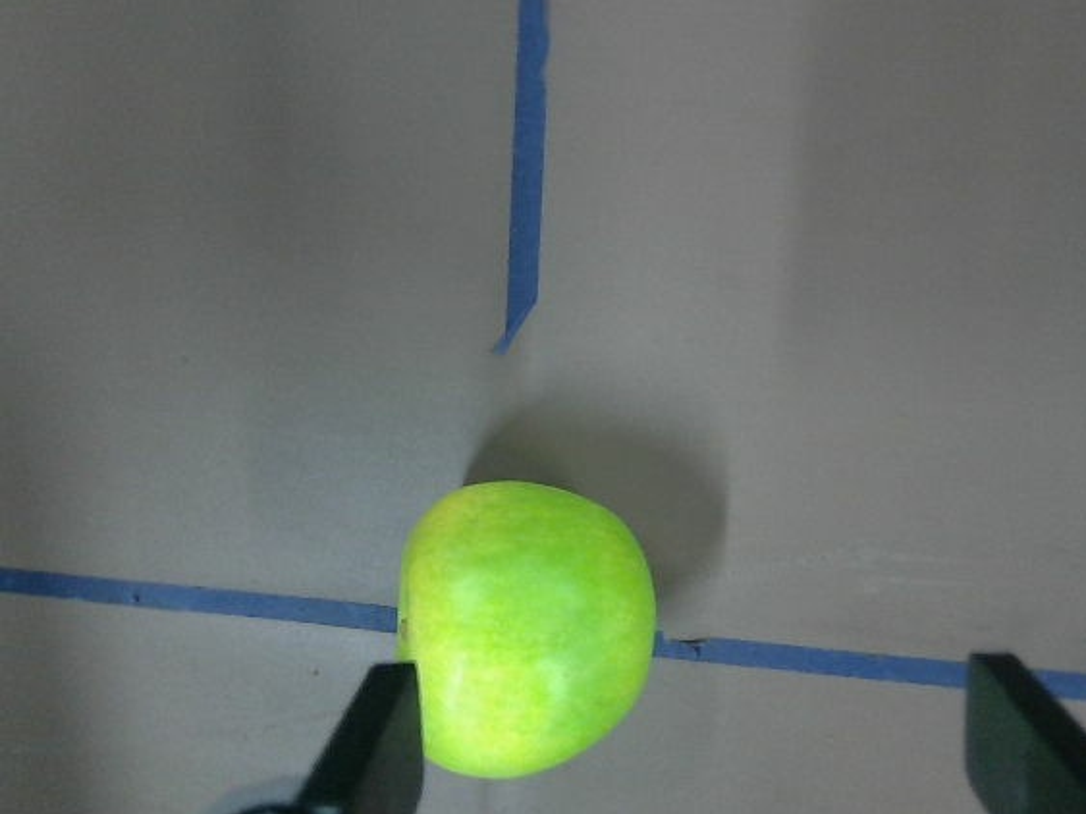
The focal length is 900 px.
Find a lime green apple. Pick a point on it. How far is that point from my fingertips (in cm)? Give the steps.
Where the fingertips would meet: pixel (687, 678), depth ≈ 16.0 cm
Lime green apple: pixel (525, 591), depth ≈ 23.3 cm
Ahead = object depth - fingertip depth = 23.3 - 16.0 = 7.3 cm
Right of the fingertips ≈ -3.7 cm
Down from the fingertips ≈ 0.4 cm
Total distance = √(ahead² + right² + down²) = √(7.3² + (-3.7)² + 0.4²) = 8.2 cm
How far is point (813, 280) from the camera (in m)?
0.25
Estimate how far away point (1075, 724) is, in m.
0.12
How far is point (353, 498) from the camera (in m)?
0.28
